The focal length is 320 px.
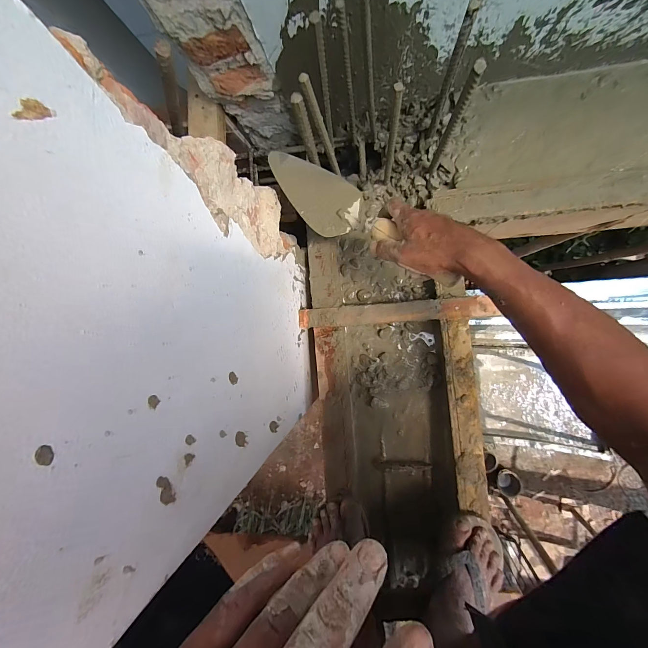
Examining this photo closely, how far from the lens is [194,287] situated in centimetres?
26.4

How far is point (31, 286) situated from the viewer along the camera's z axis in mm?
144

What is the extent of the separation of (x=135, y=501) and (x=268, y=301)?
26.9 cm

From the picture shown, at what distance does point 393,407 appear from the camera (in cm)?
59.3

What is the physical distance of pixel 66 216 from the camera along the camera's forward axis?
6.29 inches

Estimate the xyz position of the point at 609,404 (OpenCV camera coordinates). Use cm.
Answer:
(22.8, 6.4, 24.7)

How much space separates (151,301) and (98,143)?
94 millimetres

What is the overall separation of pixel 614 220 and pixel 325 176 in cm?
61.1

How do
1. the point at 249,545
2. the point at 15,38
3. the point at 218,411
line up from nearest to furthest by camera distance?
1. the point at 15,38
2. the point at 218,411
3. the point at 249,545

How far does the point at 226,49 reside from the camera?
42.9cm

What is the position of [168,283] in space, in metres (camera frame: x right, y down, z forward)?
(-0.111, -0.030, 0.233)

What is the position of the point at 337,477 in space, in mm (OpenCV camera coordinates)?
(24, 260, 554)

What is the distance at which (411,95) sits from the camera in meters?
0.55

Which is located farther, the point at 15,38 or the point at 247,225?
the point at 247,225

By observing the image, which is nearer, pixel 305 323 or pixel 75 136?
pixel 75 136

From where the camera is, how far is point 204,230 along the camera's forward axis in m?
0.28

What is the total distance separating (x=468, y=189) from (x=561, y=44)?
0.24 metres

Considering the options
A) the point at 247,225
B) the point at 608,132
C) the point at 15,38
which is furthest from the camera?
the point at 608,132

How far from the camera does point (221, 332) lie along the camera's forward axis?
30.4 cm

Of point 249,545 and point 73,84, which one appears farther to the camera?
point 249,545

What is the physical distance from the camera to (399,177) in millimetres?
564

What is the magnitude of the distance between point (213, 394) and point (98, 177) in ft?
0.60

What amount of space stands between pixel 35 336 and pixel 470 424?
0.55 m
